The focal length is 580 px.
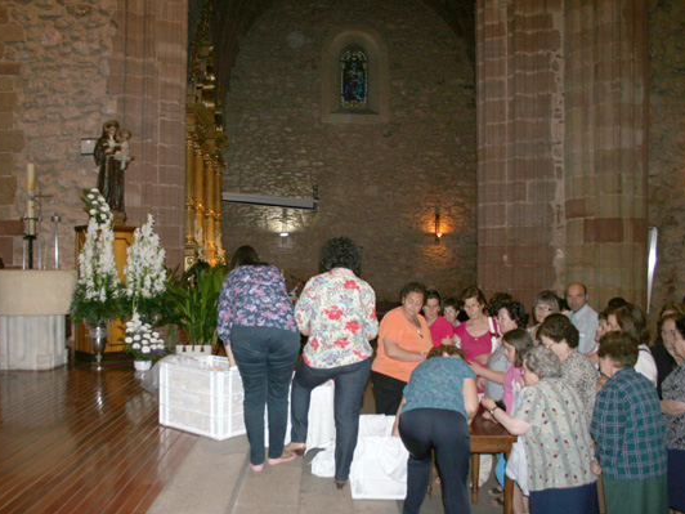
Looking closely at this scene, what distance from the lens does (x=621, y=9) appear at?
801 cm

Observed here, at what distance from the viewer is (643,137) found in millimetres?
7998

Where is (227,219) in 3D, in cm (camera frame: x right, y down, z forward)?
(-317, -103, 1585)

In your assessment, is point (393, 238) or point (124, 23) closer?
point (124, 23)

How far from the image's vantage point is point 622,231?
25.9 ft

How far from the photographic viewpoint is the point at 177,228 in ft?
25.9

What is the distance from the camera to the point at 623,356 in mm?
3050

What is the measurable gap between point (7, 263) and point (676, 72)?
10700mm

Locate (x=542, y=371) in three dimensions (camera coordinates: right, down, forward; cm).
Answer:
(101, 58, 296)

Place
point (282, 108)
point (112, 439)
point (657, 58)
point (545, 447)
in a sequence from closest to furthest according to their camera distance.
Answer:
point (545, 447), point (112, 439), point (657, 58), point (282, 108)

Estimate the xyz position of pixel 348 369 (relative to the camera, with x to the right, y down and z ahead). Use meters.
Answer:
(0.03, 0.63, 3.26)

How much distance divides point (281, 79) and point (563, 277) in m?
10.5

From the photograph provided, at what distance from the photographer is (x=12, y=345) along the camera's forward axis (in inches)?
235

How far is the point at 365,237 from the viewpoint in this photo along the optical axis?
16.3 m

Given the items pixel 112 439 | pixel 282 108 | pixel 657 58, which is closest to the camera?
pixel 112 439

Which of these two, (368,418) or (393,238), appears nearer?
(368,418)

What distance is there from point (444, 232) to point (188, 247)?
333 inches

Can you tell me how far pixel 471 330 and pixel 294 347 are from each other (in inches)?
76.5

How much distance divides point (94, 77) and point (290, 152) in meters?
8.64

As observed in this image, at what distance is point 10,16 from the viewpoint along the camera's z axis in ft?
24.9

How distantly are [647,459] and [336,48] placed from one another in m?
15.4

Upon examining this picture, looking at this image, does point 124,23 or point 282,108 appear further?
point 282,108

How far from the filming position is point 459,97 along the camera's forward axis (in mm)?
16773
